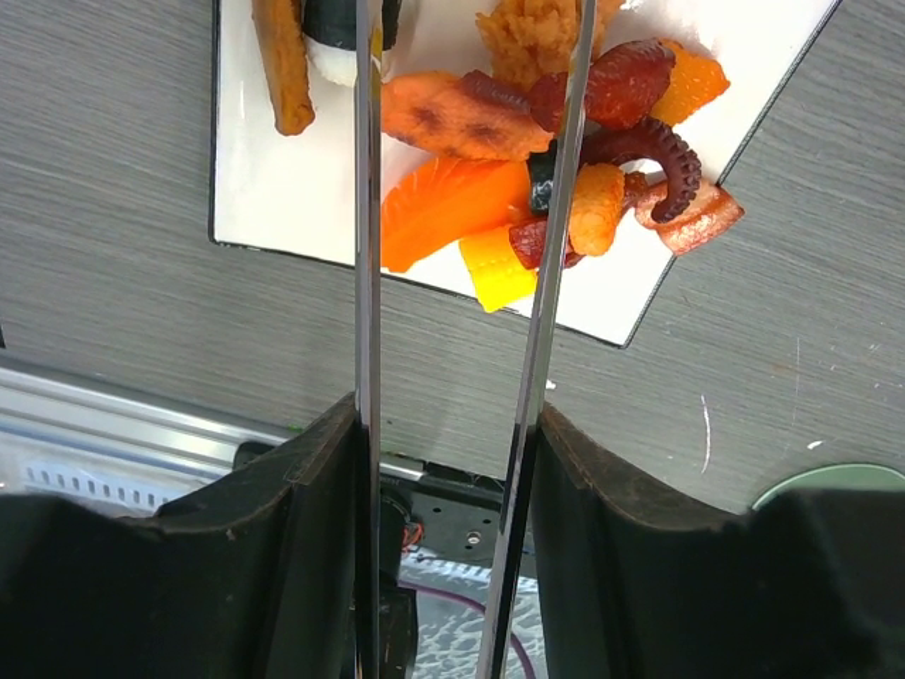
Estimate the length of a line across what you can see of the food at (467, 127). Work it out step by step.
Physical size ≈ 2.9 cm
Endpoints: (467, 77), (467, 157)
Apparent size = 157 − 77 = 80 px
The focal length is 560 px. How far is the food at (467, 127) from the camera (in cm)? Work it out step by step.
Distance from the camera = focal length × physical size / apparent size = 560 × 2.9 / 80 = 20.3 cm
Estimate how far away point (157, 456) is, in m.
0.399
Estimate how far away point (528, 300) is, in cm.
27.4
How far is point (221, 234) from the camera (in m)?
0.252
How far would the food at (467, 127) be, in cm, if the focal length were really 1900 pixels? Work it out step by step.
Distance from the camera = focal length × physical size / apparent size = 1900 × 2.9 / 80 = 68.9 cm
